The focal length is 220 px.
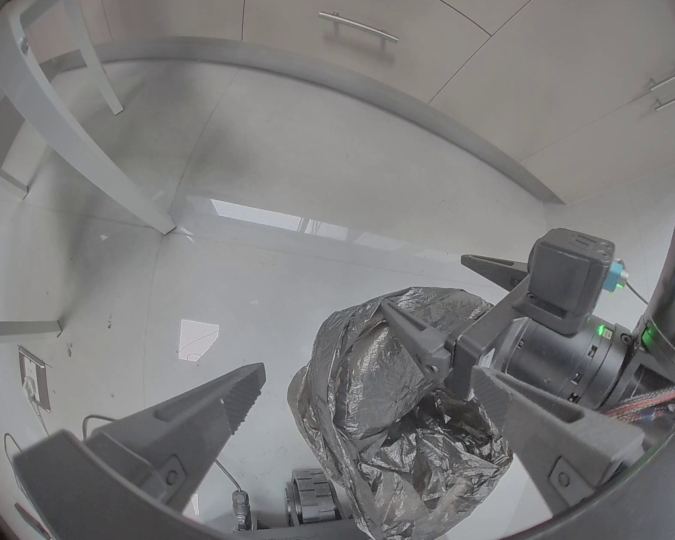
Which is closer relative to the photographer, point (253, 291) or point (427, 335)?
point (427, 335)

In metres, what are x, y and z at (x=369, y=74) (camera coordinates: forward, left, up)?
(0.384, -0.061, 0.435)

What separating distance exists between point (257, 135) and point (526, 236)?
94.2 centimetres

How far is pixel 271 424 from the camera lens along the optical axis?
35.0 cm

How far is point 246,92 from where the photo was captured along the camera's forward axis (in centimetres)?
42.2

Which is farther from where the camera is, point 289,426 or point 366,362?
point 289,426

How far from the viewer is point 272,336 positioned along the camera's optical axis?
377 millimetres

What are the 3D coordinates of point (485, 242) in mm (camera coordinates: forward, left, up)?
(568, -441, 79)

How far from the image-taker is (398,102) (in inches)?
19.38

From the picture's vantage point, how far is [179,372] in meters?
0.32

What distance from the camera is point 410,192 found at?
19.97 inches

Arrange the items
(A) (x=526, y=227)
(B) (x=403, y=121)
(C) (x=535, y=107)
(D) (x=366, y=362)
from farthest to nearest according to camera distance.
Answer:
(A) (x=526, y=227)
(B) (x=403, y=121)
(C) (x=535, y=107)
(D) (x=366, y=362)

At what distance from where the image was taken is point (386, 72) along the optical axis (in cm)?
37.0

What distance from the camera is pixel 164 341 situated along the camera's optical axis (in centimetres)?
32.2

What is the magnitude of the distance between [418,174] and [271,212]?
38.5cm

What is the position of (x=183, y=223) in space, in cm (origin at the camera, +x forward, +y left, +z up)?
(35.8, 28.1, 8.1)

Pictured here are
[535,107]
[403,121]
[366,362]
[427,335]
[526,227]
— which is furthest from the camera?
[526,227]

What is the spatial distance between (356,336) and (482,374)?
0.293 feet

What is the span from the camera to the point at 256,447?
1.096 ft

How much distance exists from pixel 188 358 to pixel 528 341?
1.464ft

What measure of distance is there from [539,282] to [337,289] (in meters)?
0.35

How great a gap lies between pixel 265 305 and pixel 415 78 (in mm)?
565

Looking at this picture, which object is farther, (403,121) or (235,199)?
(403,121)
